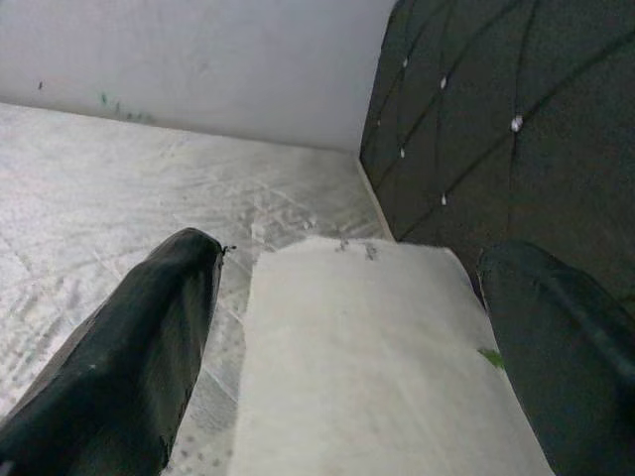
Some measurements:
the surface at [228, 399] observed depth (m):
0.523
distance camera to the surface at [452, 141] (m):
0.701
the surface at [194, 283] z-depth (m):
0.081
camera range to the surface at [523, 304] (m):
0.083
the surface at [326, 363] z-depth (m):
0.412
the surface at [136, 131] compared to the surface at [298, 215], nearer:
surface at [298, 215]
